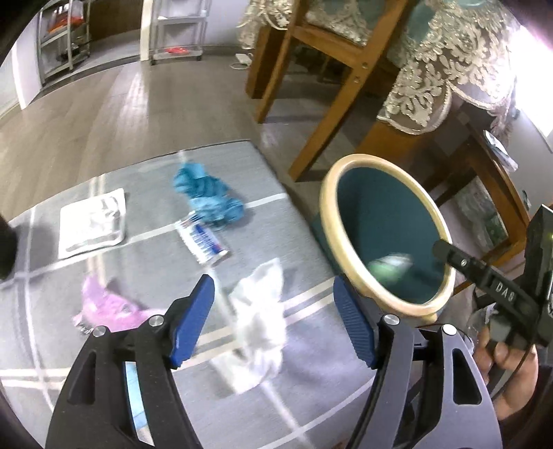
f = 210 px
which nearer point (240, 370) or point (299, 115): Point (240, 370).
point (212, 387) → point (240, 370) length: 31 mm.
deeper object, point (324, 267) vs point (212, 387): Point (324, 267).
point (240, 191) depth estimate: 248 mm.
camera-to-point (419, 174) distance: 886 mm.
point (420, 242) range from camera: 330 mm.
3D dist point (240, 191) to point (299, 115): 767 mm.
